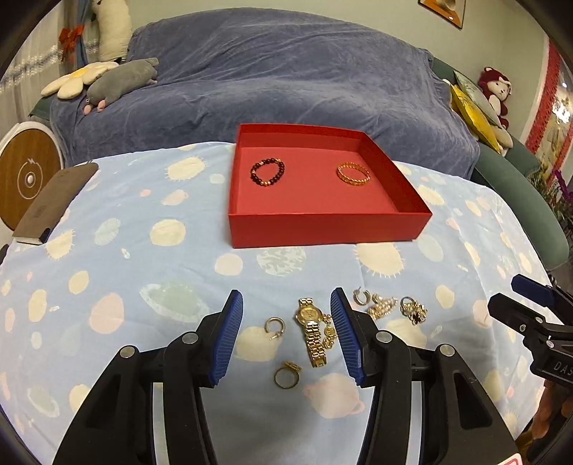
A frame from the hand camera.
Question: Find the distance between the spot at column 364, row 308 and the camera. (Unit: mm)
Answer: The spot at column 364, row 308 is at a depth of 203mm.

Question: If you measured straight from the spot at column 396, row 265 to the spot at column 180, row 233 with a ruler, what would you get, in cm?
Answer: The spot at column 396, row 265 and the spot at column 180, row 233 are 25.9cm apart.

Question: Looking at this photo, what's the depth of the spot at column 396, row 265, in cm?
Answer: The distance from the camera to the spot at column 396, row 265 is 24.3cm.

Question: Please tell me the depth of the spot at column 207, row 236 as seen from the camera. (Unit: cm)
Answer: The z-distance from the camera to the spot at column 207, row 236 is 23.9cm.

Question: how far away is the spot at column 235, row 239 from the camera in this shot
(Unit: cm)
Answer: The spot at column 235, row 239 sits 22.3cm from the camera.

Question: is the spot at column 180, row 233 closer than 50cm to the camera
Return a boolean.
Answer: true

